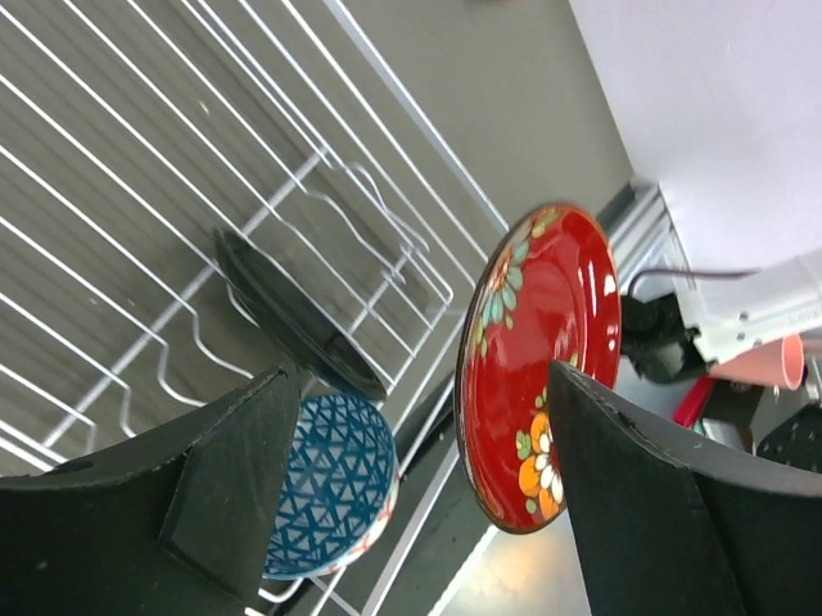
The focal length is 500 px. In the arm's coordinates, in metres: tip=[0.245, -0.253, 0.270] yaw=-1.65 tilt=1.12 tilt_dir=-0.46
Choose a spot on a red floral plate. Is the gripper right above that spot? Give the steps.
Red floral plate: pixel (543, 307)
Spot straight below the gripper: (205, 371)
Offset right in the image ≈ 0.109 m
Offset up in the image ≈ 0.032 m
Image right, in the arm's axes = (cos(yaw), sin(yaw)) = (cos(-1.65), sin(-1.65)) = (-0.079, -0.997)
Image up, in the arm's axes = (-sin(yaw), cos(yaw)) = (0.997, -0.079)
Move = offset right × image right + offset up × image up = 0.109 × (-0.079, -0.997) + 0.032 × (0.997, -0.079) = (0.023, -0.111) m
Target = tip + move = (0.245, -0.253) + (0.023, -0.111) = (0.268, -0.364) m
Length of the move = √(0.023² + (-0.111)²) = 0.113 m
Lined up (within 0.02 m)? 0.113 ≥ 0.02, so no
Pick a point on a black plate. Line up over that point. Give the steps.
Black plate: pixel (280, 308)
Spot straight below the gripper: (205, 371)
Offset right in the image ≈ 0.009 m
Offset up in the image ≈ 0.034 m
Image right, in the arm's axes = (cos(yaw), sin(yaw)) = (cos(-1.65), sin(-1.65)) = (-0.079, -0.997)
Image up, in the arm's axes = (-sin(yaw), cos(yaw)) = (0.997, -0.079)
Move = offset right × image right + offset up × image up = 0.009 × (-0.079, -0.997) + 0.034 × (0.997, -0.079) = (0.033, -0.012) m
Target = tip + move = (0.245, -0.253) + (0.033, -0.012) = (0.278, -0.265) m
Length of the move = √(0.033² + (-0.012)²) = 0.035 m
Lined up before the move (within 0.02 m)? 0.035 ≥ 0.02, so no
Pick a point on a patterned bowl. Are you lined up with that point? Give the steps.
Patterned bowl: pixel (338, 497)
Spot straight below the gripper: (205, 371)
Offset right in the image ≈ 0.060 m
Offset up in the image ≈ -0.076 m
Image right, in the arm's axes = (cos(yaw), sin(yaw)) = (cos(-1.65), sin(-1.65)) = (-0.079, -0.997)
Image up, in the arm's axes = (-sin(yaw), cos(yaw)) = (0.997, -0.079)
Move = offset right × image right + offset up × image up = 0.060 × (-0.079, -0.997) + (-0.076) × (0.997, -0.079) = (-0.081, -0.054) m
Target = tip + move = (0.245, -0.253) + (-0.081, -0.054) = (0.164, -0.307) m
Length of the move = √((-0.081)² + (-0.054)²) = 0.097 m
Lined up (within 0.02 m)? 0.097 ≥ 0.02, so no
